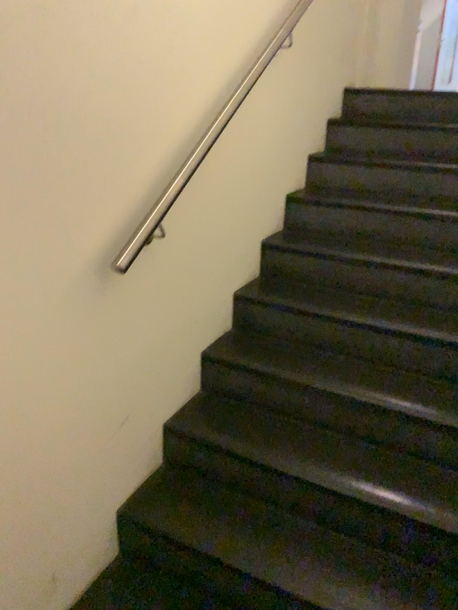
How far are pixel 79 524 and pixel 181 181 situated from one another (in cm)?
106

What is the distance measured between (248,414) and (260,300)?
19.7 inches

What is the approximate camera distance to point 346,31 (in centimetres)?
275

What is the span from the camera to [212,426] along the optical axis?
178cm

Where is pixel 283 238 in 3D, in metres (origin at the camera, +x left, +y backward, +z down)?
(-0.26, -2.37, -0.28)

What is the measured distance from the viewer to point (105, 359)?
4.66 feet

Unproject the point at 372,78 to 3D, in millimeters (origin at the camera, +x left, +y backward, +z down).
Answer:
(-880, -3098, -1344)

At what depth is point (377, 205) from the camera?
2.35 m

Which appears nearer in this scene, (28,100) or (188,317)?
(28,100)

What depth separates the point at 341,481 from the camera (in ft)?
5.11

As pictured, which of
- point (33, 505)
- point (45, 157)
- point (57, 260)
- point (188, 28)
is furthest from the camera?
point (188, 28)

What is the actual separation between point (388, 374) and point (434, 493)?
43 centimetres

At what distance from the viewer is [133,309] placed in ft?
4.88

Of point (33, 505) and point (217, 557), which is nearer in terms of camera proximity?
point (33, 505)

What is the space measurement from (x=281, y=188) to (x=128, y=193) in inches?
45.2

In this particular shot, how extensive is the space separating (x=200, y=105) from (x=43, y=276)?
0.78 metres

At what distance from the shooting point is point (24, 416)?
3.88 feet

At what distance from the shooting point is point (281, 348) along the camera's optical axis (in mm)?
2018

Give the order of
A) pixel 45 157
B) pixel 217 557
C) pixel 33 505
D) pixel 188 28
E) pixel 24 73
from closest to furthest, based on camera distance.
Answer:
pixel 24 73 → pixel 45 157 → pixel 33 505 → pixel 188 28 → pixel 217 557

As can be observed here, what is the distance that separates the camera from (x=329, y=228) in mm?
2330

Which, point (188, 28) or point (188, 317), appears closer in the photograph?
point (188, 28)

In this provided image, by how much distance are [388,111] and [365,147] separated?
0.34 meters

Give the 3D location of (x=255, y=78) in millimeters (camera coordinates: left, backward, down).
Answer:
(-97, -1812, -786)
